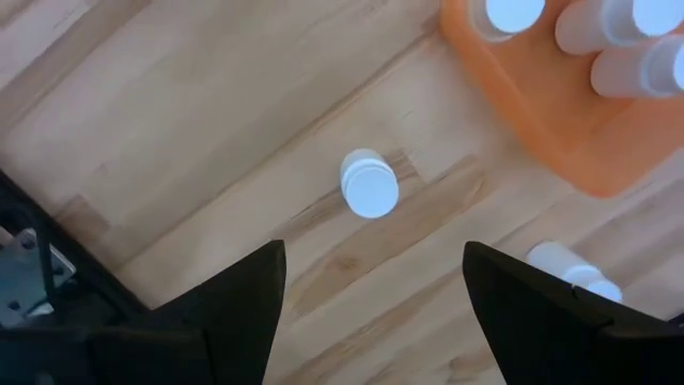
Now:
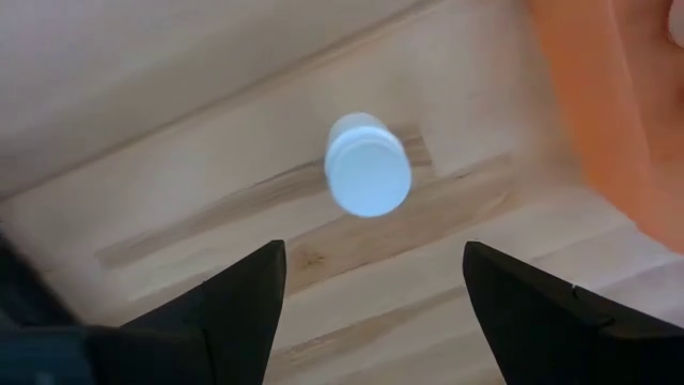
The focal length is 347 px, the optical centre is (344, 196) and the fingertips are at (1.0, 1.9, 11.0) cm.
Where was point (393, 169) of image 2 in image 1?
[385, 183]
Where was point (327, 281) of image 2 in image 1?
[363, 278]
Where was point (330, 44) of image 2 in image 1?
[328, 109]
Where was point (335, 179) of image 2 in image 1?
[350, 200]
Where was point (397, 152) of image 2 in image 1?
[386, 172]
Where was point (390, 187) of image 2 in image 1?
[386, 195]
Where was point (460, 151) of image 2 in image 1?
[437, 160]
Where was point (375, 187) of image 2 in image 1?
[377, 197]
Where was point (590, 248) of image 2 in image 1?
[561, 209]
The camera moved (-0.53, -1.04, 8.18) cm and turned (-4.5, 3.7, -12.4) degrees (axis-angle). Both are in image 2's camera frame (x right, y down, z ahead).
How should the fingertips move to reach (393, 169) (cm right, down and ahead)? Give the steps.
In image 1: (385, 183)
Lens distortion: small
With the camera's turn undone = (385, 183) rotated by (4.5, -3.7, 12.4) degrees = (368, 163)
Shift in x = 368 − 393 = -25 px
Pixels from centre = 368 − 344 = 24 px
Depth = (focal length × move right − pixels from centre × move ahead) / shift = (347 × (-0.53) − 24 × 8.18) / (-25) = (-183.91 − 196.32) / (-25) = -380.23 / (-25) = 15.2 cm
Right of the camera = (x − centre x) × depth / focal length = (393 − 344) × 15.2 / 347 = 2.1 cm
Down from the camera = (y − centre y) × depth / focal length = (169 − 196) × 15.2 / 347 = -1.2 cm
From the fingertips = (right, down, depth) − fingertips = (2.1, -1.2, 15.2) − (1.0, 1.9, 11.0) = (1.1, -3.1, 4.2) cm
Is that point where the fingertips would close? no
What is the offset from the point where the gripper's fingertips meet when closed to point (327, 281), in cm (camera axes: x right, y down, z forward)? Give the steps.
In image 1: (363, 278)
Lens distortion: small
With the camera's turn undone = (363, 278) rotated by (4.5, -3.7, 12.4) degrees = (326, 250)
Shift in y = 250 − 281 = -31 px
Pixels from centre = 250 − 196 = 54 px
Depth = (focal length × move down − pixels from centre × move ahead) / shift = (347 × (-1.04) − 54 × 8.18) / (-31) = (-360.88 − 441.72) / (-31) = -802.6 / (-31) = 25.9 cm
Right of the camera = (x − centre x) × depth / focal length = (327 − 344) × 25.9 / 347 = -1.3 cm
Down from the camera = (y − centre y) × depth / focal length = (281 − 196) × 25.9 / 347 = 6.3 cm
From the fingertips = (right, down, depth) − fingertips = (-1.3, 6.3, 25.9) − (1.0, 1.9, 11.0) = (-2.3, 4.4, 14.9) cm
Is that point where the fingertips would close? no
